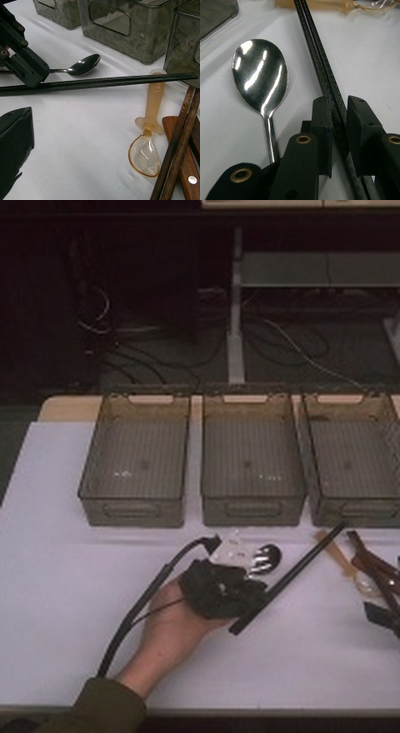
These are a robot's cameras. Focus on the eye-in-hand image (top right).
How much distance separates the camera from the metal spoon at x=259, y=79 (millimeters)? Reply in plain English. Estimated at 123 mm.
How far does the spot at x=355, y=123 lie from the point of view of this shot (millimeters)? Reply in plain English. Estimated at 78 mm.
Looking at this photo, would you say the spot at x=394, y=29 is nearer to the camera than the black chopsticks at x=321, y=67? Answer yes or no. No.
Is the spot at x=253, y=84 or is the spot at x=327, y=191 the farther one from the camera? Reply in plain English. That would be the spot at x=253, y=84.
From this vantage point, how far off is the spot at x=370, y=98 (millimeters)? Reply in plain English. Roughly 133 mm from the viewpoint.
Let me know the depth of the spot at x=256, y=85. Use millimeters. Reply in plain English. That's 123 mm.
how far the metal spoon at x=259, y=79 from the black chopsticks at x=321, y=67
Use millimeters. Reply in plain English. Estimated: 41 mm.
